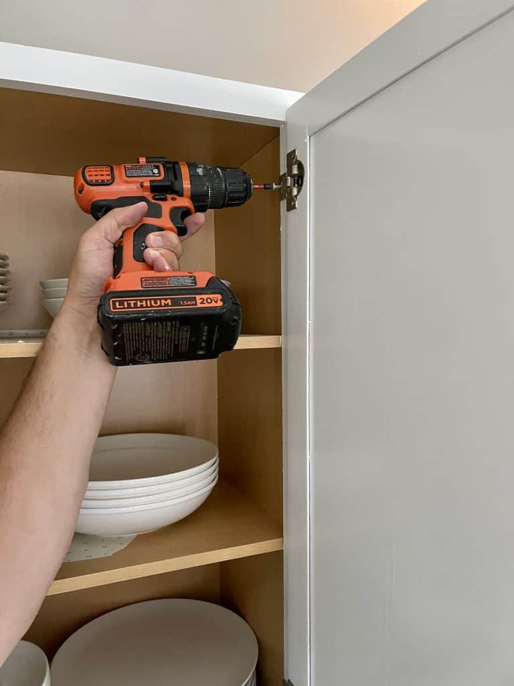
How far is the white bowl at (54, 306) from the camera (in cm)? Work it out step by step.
Opposite edges: (53, 298), (53, 318)
Physical size ≈ 3.5 cm
Apparent size = 318 - 298 = 20 px
Focal length ≈ 550 px
Distance from the camera = focal length · physical size / apparent size = 550 · 3.5 / 20 = 96.2 cm
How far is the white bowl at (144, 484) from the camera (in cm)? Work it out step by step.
Opposite edges: (84, 496), (218, 470)
Physical size ≈ 21.4 cm
Apparent size = √((218 - 84)² + (496 - 470)²) = 136 px
Distance from the camera = focal length · physical size / apparent size = 550 · 21.4 / 136 = 86.5 cm
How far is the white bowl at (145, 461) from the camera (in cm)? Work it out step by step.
Opposite edges: (90, 464), (217, 452)
Physical size ≈ 26.1 cm
Apparent size = √((217 - 90)² + (464 - 452)²) = 128 px
Distance from the camera = focal length · physical size / apparent size = 550 · 26.1 / 128 = 112.1 cm
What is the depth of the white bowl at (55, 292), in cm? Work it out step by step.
Opposite edges: (41, 291), (66, 291)
Physical size ≈ 4.3 cm
Apparent size = 66 - 41 = 25 px
Distance from the camera = focal length · physical size / apparent size = 550 · 4.3 / 25 = 94.6 cm
